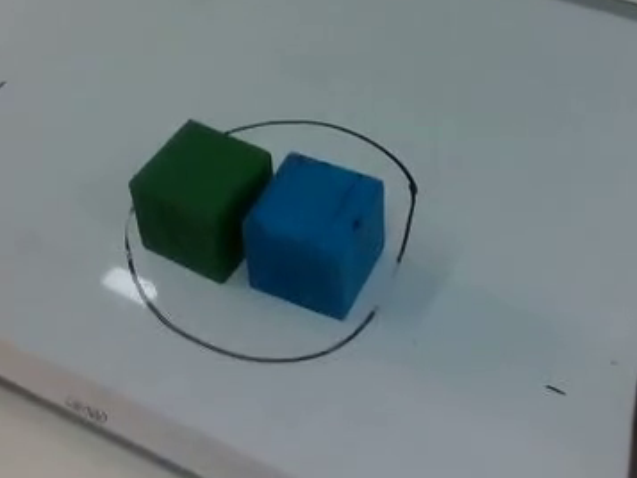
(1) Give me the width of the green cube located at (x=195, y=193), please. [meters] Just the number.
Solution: 0.053
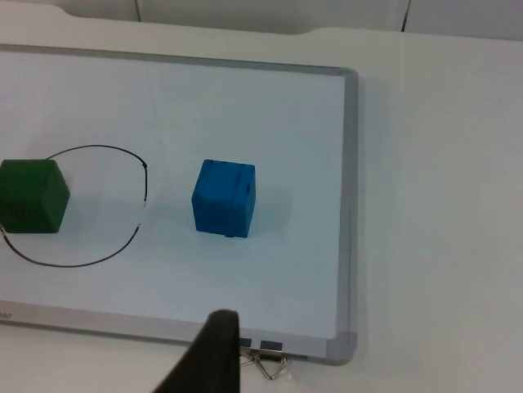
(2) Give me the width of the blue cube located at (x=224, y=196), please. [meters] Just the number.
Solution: 0.058
